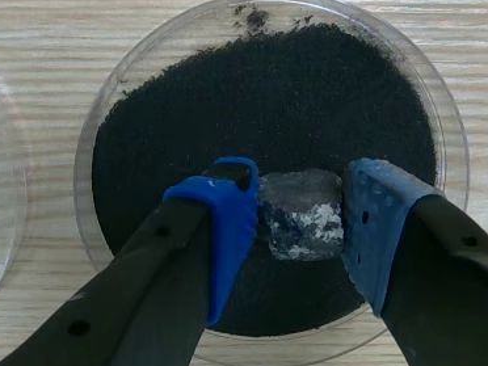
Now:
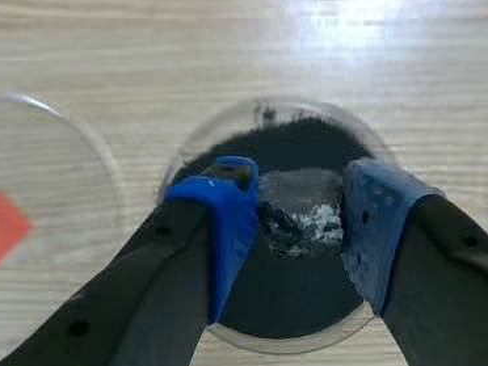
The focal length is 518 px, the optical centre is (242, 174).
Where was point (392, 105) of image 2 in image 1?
[442, 11]
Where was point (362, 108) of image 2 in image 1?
[395, 14]
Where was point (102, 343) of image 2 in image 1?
on the gripper
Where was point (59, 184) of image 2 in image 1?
out of view
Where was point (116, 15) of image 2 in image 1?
out of view
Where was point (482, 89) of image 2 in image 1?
out of view
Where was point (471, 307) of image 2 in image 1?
on the gripper
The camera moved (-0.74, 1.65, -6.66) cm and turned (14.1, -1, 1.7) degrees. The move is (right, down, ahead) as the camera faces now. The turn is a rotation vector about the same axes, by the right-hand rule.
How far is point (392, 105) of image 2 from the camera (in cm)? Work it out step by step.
Same point in image 1: (442, 11)
Lens distortion: small
Corrected for the turn = (442, 11) rotated by (-14.1, 1, -1.7) degrees = (440, 137)
Shift in x = 440 - 392 = 48 px
Pixels from centre = 440 - 242 = 198 px
Depth = (focal length * move right - pixels from centre * move ahead) / shift = (518 * (-0.74) - 198 * (-6.66)) / 48 = (-383.32 - (-1318.68)) / 48 = 935.36 / 48 = 19.5 cm
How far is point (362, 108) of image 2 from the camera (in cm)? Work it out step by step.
Same point in image 1: (395, 14)
Lens distortion: small
Corrected for the turn = (395, 14) rotated by (-14.1, 1, -1.7) degrees = (395, 141)
Shift in x = 395 - 362 = 33 px
Pixels from centre = 395 - 242 = 153 px
Depth = (focal length * move right - pixels from centre * move ahead) / shift = (518 * (-0.74) - 153 * (-6.66)) / 33 = (-383.32 - (-1018.98)) / 33 = 635.66 / 33 = 19.3 cm
